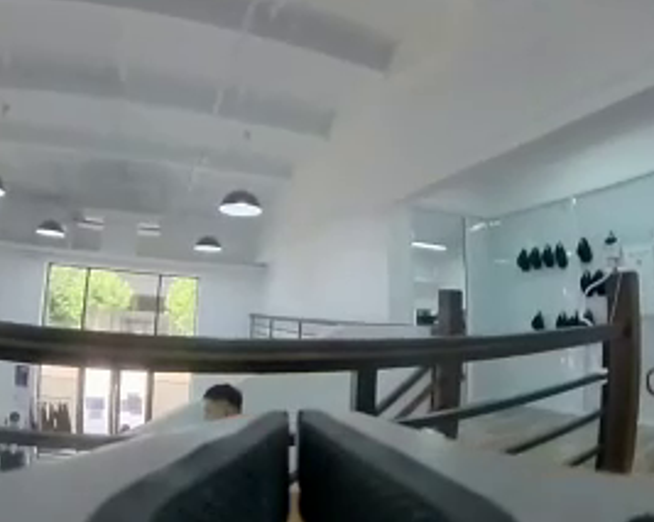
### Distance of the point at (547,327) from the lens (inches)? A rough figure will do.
Roughly 156 in

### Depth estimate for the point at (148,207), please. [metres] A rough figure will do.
Roughly 5.60 m

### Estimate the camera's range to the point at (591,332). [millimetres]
Roughly 1420 mm

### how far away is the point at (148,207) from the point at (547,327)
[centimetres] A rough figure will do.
Roughly 596 cm

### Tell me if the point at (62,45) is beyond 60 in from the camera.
Yes

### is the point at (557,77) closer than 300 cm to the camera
Yes

